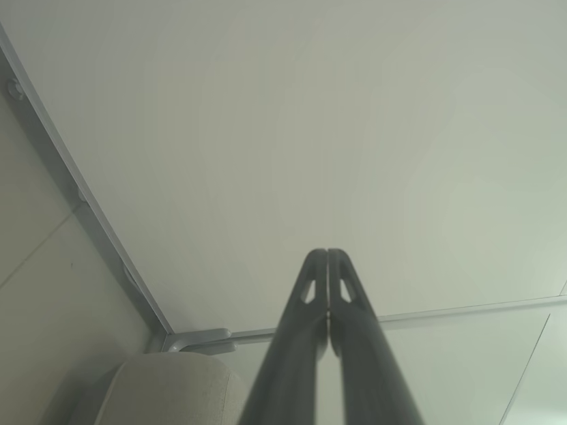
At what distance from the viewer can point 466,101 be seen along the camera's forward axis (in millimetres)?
574

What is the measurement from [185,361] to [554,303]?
926mm

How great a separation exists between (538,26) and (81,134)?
32.38 inches

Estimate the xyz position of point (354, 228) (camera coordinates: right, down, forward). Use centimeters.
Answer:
(16.5, 3.8, 75.3)

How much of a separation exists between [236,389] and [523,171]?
2.413 feet

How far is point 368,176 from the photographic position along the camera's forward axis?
682 mm

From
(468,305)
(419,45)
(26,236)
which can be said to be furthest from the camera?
(468,305)

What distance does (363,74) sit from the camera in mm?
583

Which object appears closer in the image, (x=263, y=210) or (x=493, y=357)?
(x=263, y=210)

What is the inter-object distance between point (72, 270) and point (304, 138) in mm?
583

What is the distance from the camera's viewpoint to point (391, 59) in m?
0.562

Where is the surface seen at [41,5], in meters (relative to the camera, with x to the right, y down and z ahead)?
(-0.368, -0.317, 0.563)

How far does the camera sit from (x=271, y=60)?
23.02 inches

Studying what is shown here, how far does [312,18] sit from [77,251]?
2.283 ft

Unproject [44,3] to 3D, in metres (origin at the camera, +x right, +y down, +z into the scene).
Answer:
(-0.363, -0.319, 0.562)

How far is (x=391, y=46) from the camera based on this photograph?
0.552 metres

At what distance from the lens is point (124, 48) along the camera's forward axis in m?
0.591

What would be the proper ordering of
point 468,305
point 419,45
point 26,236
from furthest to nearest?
1. point 468,305
2. point 26,236
3. point 419,45

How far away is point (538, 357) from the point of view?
0.909 m

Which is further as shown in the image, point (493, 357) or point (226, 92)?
point (493, 357)

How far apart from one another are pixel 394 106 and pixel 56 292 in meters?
0.765

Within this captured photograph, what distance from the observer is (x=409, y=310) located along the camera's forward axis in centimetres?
86.1
